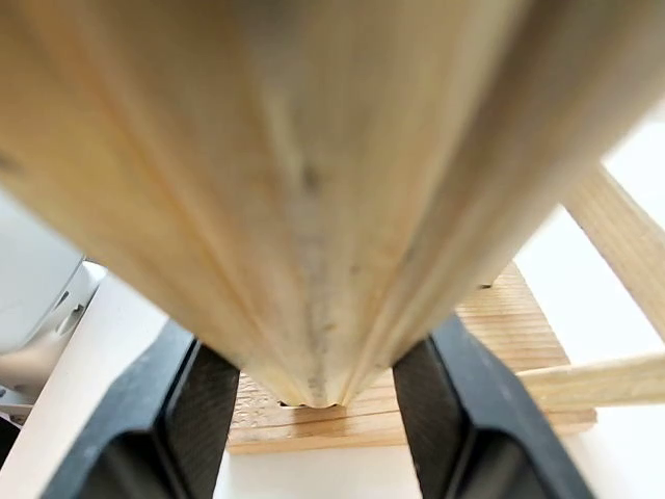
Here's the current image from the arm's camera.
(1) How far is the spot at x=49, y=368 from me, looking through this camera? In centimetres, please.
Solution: 22.3 centimetres from the camera.
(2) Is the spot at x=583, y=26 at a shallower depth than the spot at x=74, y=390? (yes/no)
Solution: Yes.
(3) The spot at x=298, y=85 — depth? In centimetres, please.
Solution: Approximately 3.2 centimetres.
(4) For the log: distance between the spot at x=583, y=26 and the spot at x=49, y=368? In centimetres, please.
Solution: I'd say 30.9 centimetres.
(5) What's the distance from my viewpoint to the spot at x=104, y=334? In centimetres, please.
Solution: It's about 23.0 centimetres away.
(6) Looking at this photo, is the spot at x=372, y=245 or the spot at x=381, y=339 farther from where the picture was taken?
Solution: It's the spot at x=381, y=339.
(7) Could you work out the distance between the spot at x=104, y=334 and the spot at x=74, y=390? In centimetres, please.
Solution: Somewhere around 4.0 centimetres.
